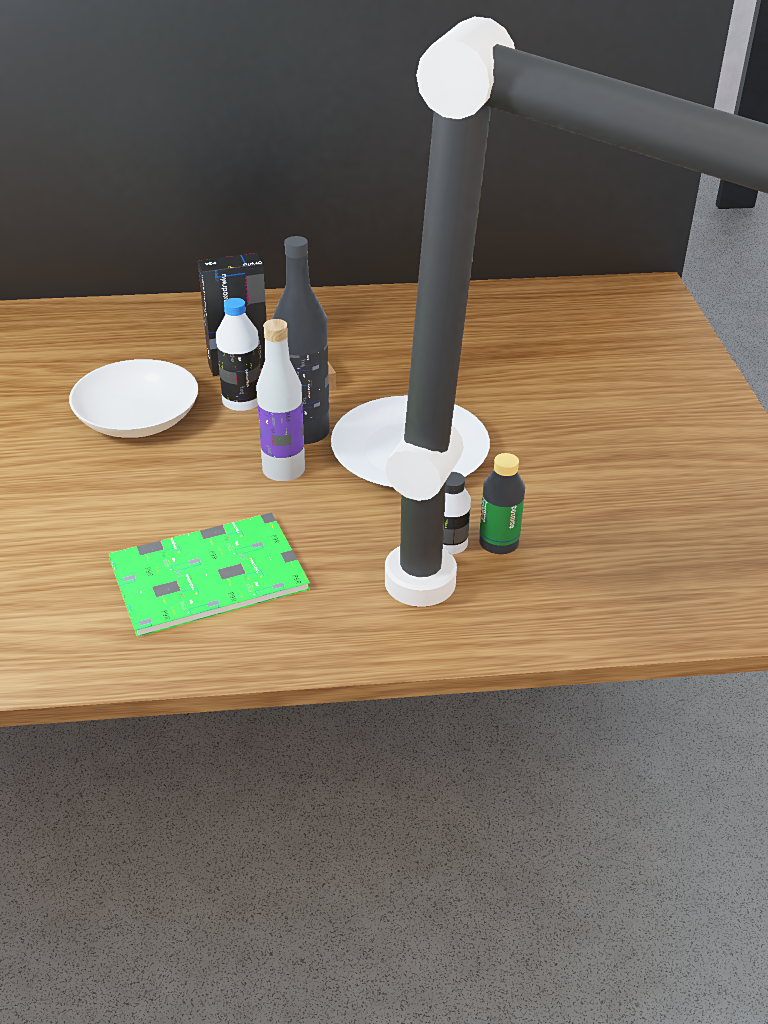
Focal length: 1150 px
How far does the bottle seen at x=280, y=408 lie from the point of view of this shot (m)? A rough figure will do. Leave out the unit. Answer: 1.5
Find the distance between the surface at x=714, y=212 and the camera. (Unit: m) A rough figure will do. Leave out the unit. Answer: 4.0
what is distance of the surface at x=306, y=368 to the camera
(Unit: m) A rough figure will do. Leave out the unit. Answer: 1.6
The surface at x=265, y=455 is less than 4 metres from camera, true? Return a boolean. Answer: True
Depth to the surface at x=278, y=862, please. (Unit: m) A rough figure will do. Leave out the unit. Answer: 2.0
